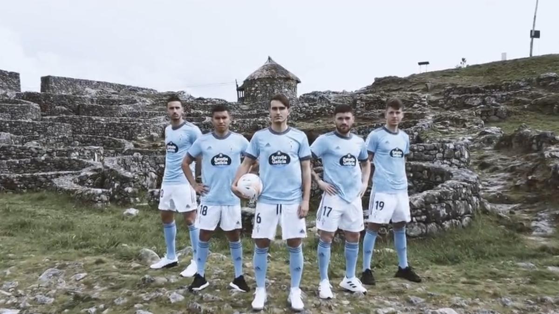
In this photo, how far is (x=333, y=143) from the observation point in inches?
211

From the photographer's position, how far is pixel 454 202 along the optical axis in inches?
336

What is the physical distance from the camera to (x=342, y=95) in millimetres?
37375

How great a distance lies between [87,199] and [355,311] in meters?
9.71

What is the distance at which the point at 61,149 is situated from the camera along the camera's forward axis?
17.8 meters

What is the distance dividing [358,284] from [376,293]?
0.26 m

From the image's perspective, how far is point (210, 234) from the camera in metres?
5.57

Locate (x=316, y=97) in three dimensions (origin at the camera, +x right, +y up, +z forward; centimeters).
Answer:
(299, 472, 3494)

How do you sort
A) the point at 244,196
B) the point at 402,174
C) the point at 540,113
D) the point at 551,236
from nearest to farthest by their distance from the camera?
1. the point at 244,196
2. the point at 402,174
3. the point at 551,236
4. the point at 540,113

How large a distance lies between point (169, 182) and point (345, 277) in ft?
9.24

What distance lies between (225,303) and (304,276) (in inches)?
59.4

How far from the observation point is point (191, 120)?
28.1 m

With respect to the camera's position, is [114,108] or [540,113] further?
[114,108]

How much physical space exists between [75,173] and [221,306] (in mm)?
12219

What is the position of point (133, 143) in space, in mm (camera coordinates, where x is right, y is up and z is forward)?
(-8082, 773, 24219)

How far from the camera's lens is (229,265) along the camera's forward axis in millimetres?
6633

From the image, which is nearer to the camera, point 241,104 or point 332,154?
point 332,154

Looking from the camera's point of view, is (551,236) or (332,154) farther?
(551,236)

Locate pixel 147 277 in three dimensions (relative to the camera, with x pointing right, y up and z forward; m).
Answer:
(-1.80, -1.65, 5.96)

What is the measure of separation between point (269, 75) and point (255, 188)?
121 feet

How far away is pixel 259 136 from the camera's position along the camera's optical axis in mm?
5105

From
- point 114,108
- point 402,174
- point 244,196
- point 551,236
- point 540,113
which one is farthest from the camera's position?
point 114,108

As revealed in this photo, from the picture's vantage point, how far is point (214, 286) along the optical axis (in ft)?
18.6
